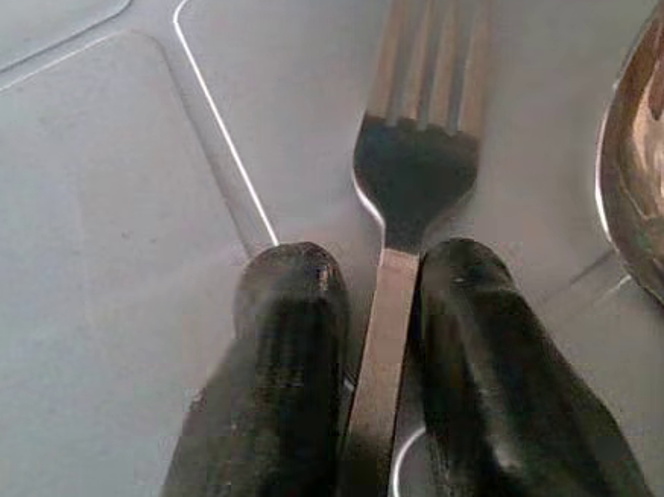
What distance is the fork @ 411,136 from the camera at?
The camera is 114 mm from the fork @ 411,136.
What distance is the surface at 494,131 from the camera at?
The camera is 115 mm from the surface at 494,131.
What distance is the surface at 371,41 from the camera at?
The camera is 123 mm from the surface at 371,41.
What distance is the surface at 488,120 from the camera at?
The camera is 116 mm from the surface at 488,120.
